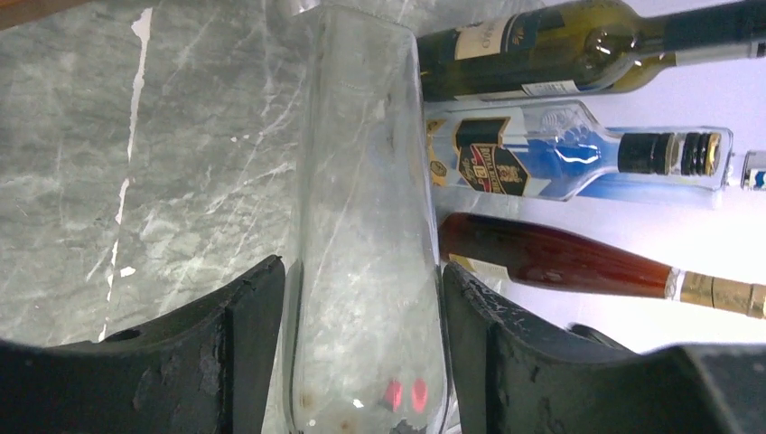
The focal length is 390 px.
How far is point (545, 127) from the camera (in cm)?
29.9
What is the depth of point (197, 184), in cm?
29.1
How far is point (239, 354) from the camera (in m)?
0.099
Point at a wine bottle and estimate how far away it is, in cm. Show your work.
Pixel: (536, 255)
Edge pixels: (597, 293), (608, 245)
Size in pixels = sqrt((608 - 597)^2 + (293 - 245)^2) = 49 px
Actual size ≈ 5.0 cm
Distance = focal length * actual size / size in pixels = 390 * 5.0 / 49 = 39.8 cm
